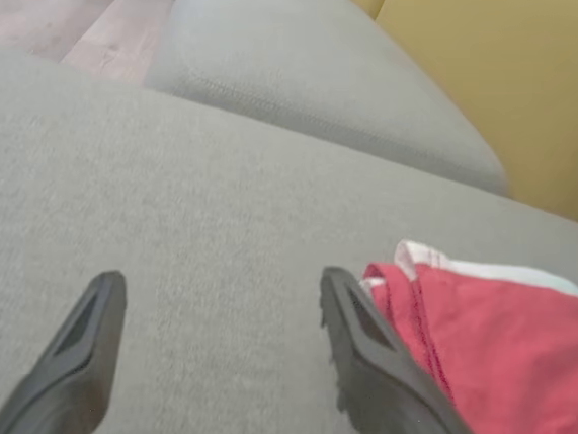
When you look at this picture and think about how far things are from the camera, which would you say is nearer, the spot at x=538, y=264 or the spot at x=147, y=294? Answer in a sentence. Of the spot at x=538, y=264 and the spot at x=147, y=294, the camera is closer to the spot at x=147, y=294.
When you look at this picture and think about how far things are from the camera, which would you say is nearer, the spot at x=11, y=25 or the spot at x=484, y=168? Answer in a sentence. Of the spot at x=11, y=25 and the spot at x=484, y=168, the camera is closer to the spot at x=484, y=168.
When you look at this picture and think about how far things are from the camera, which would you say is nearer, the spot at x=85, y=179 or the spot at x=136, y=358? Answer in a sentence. Of the spot at x=85, y=179 and the spot at x=136, y=358, the camera is closer to the spot at x=136, y=358.
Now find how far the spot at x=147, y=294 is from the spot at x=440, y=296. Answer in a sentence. distance from the spot at x=440, y=296 to the spot at x=147, y=294 is roughly 5.5in
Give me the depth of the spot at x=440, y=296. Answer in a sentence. The range from the camera to the spot at x=440, y=296 is 9.3in.
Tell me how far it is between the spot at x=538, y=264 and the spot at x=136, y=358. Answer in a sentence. The real-world distance between the spot at x=538, y=264 and the spot at x=136, y=358 is approximately 13.7in.
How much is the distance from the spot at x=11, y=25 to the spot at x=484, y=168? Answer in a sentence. Measured point to point, the spot at x=11, y=25 and the spot at x=484, y=168 are 53.3in apart.
